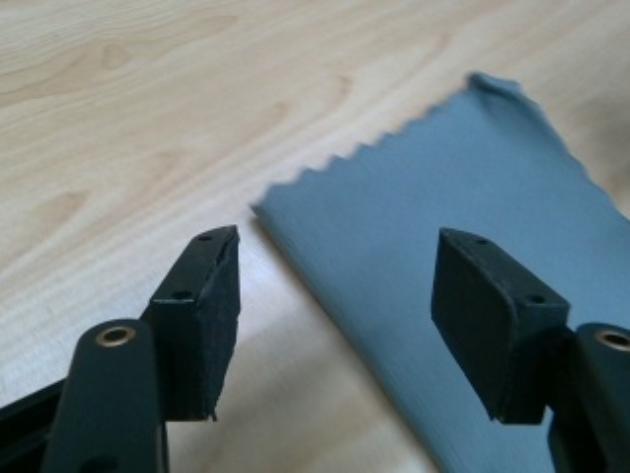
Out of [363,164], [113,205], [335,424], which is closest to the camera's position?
[335,424]

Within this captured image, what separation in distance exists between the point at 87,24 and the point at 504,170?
0.616 feet

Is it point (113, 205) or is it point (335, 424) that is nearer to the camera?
point (335, 424)

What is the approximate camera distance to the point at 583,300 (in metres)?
0.15

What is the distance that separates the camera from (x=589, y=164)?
0.602 ft

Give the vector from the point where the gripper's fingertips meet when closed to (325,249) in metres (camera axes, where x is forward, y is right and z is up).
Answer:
(0.032, -0.001, 0.003)

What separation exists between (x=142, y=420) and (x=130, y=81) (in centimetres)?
15.7

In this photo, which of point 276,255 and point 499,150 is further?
point 499,150

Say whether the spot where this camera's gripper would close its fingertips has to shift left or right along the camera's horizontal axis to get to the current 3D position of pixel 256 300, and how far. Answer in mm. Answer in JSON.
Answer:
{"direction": "left", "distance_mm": 23}

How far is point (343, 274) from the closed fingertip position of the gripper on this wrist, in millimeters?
29

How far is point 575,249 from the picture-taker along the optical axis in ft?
0.53

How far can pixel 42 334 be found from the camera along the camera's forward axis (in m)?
0.12

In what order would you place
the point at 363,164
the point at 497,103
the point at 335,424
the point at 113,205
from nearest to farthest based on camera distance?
the point at 335,424
the point at 113,205
the point at 363,164
the point at 497,103

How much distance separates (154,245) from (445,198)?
0.11 m

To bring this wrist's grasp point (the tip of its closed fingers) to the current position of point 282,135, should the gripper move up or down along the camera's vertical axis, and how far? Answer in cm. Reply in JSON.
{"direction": "up", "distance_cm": 4.7}

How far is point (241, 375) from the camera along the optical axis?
12.2cm

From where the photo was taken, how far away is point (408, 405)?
12.5 centimetres

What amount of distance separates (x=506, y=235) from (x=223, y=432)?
118 mm

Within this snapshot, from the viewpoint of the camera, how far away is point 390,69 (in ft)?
0.64

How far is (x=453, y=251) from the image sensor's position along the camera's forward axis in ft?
0.28

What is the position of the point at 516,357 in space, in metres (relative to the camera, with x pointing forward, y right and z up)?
(0.068, 0.031, -0.019)

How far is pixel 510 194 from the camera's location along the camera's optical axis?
16.9cm

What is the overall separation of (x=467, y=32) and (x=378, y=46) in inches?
1.98

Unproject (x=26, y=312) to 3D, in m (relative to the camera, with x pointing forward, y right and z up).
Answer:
(0.121, -0.085, -0.022)

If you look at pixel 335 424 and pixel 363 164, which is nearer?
pixel 335 424

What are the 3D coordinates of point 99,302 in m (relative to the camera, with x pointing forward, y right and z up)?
(0.126, -0.065, -0.020)

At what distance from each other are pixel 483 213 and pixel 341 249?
0.190 ft
